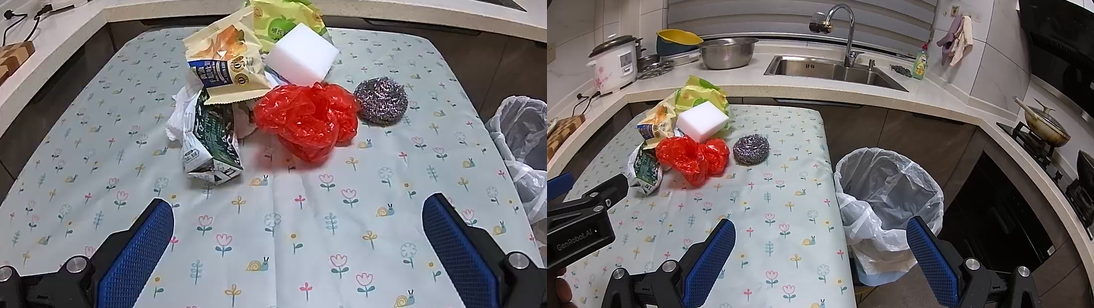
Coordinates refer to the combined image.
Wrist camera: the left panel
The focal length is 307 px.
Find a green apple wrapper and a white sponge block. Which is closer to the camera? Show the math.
Green apple wrapper: pixel (287, 16), depth: about 43.5 cm
White sponge block: pixel (302, 56), depth: about 35.2 cm
Depths: 35.2 < 43.5
Answer: white sponge block
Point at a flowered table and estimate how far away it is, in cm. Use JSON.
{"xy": [294, 282], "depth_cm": 23.6}
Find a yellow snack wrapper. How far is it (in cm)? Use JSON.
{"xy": [224, 56], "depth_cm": 34.4}
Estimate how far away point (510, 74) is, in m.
0.701
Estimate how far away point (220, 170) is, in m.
0.297
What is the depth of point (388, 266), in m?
0.244
